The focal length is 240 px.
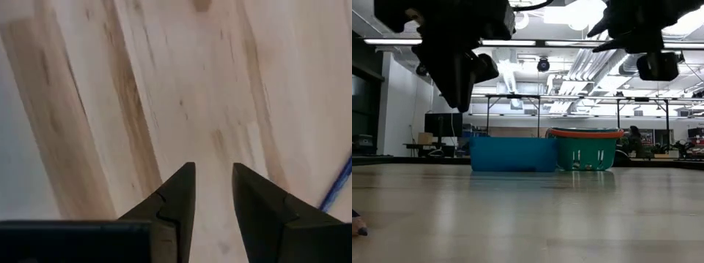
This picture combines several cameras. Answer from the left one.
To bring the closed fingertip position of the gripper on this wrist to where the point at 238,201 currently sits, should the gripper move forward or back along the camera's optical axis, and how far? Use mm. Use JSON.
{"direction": "back", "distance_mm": 18}

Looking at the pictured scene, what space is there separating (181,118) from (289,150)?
0.312 ft

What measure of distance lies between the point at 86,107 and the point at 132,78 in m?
0.043

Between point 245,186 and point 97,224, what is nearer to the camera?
point 97,224

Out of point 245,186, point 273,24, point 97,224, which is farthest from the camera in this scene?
point 273,24

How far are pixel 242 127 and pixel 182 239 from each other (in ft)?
0.445

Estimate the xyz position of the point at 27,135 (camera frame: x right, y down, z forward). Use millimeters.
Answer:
(-116, 3, 195)

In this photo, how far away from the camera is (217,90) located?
188mm

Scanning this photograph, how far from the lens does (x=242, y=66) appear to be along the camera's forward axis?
0.185m

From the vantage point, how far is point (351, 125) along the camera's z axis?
18.9 centimetres

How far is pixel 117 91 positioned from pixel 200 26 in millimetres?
82

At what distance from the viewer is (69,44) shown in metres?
0.186

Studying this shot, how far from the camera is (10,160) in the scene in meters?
0.198

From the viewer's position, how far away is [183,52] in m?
0.185

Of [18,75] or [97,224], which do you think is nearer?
[97,224]

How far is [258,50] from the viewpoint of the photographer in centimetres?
18.3

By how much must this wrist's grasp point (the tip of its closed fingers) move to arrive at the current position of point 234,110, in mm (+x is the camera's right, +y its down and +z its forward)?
(29, -37, 81)

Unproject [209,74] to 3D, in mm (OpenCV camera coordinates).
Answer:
(27, -45, 186)

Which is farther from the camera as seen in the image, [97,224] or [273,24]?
[273,24]

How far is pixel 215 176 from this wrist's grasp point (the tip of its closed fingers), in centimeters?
9.1

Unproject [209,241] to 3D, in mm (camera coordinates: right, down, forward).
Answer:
(29, 96, 203)

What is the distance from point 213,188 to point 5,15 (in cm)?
20.6

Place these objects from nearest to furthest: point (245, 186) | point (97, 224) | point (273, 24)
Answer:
point (97, 224)
point (245, 186)
point (273, 24)

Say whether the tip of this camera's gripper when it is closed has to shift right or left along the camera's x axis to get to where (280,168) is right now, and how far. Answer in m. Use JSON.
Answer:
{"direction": "right", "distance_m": 0.069}

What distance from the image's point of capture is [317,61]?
183 mm

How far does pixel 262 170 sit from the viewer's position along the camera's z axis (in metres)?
0.195
